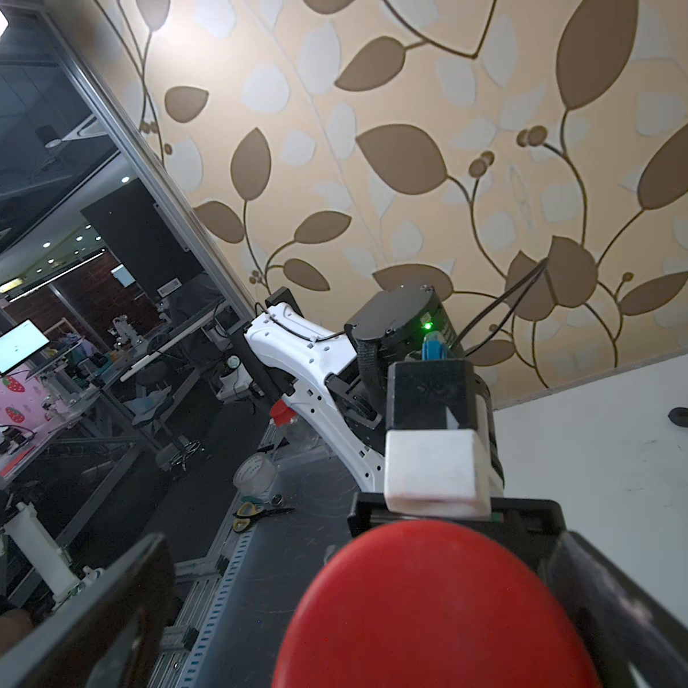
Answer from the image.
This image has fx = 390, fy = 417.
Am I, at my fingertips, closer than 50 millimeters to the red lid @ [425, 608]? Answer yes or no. yes
